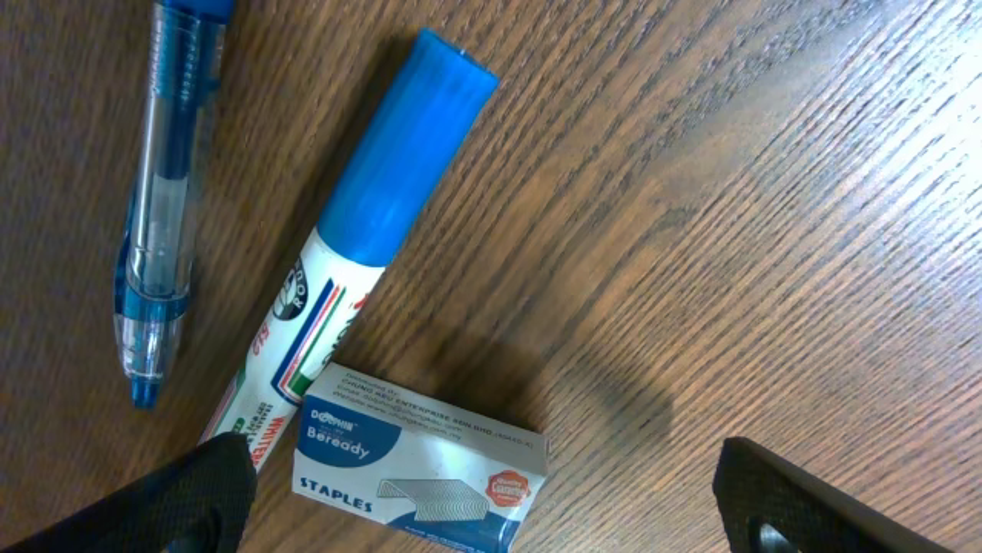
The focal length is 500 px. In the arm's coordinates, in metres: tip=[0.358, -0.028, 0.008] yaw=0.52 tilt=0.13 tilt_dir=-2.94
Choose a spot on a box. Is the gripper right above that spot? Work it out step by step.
Box: at (404, 460)
Where the gripper would land: (490, 433)
Offset right in the image ≈ -0.017 m
Offset up in the image ≈ -0.005 m
Image right, in the arm's axes = (cos(yaw), sin(yaw)) = (cos(0.52), sin(0.52)) = (0.868, 0.497)
Image up, in the arm's axes = (-sin(yaw), cos(yaw)) = (-0.497, 0.868)
Move = offset right × image right + offset up × image up = -0.017 × (0.868, 0.497) + (-0.005) × (-0.497, 0.868) = (-0.012, -0.013) m
Target = tip + move = (0.358, -0.028) + (-0.012, -0.013) = (0.346, -0.041) m
Length of the move = √((-0.012)² + (-0.013)²) = 0.018 m
Lined up (within 0.02 m)? 0.018 < 0.02, so yes
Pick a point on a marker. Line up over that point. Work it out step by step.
Marker: at (438, 94)
Where the gripper would land: (490, 433)
Offset right in the image ≈ -0.008 m
Offset up in the image ≈ 0.066 m
Image right, in the arm's axes = (cos(yaw), sin(yaw)) = (cos(0.52), sin(0.52)) = (0.868, 0.497)
Image up, in the arm's axes = (-sin(yaw), cos(yaw)) = (-0.497, 0.868)
Move = offset right × image right + offset up × image up = -0.008 × (0.868, 0.497) + 0.066 × (-0.497, 0.868) = (-0.040, 0.053) m
Target = tip + move = (0.358, -0.028) + (-0.040, 0.053) = (0.318, 0.025) m
Length of the move = √((-0.040)² + 0.053²) = 0.066 m
Already lined up (within 0.02 m)? 0.066 ≥ 0.02, so no
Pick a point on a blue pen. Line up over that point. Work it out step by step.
Blue pen: at (151, 281)
Where the gripper would land: (490, 433)
Offset right in the image ≈ -0.071 m
Offset up in the image ≈ 0.029 m
Image right, in the arm's axes = (cos(yaw), sin(yaw)) = (cos(0.52), sin(0.52)) = (0.868, 0.497)
Image up, in the arm's axes = (-sin(yaw), cos(yaw)) = (-0.497, 0.868)
Move = offset right × image right + offset up × image up = -0.071 × (0.868, 0.497) + 0.029 × (-0.497, 0.868) = (-0.076, -0.010) m
Target = tip + move = (0.358, -0.028) + (-0.076, -0.010) = (0.282, -0.038) m
Length of the move = √((-0.076)² + (-0.010)²) = 0.077 m
Already lined up (within 0.02 m)? 0.077 ≥ 0.02, so no
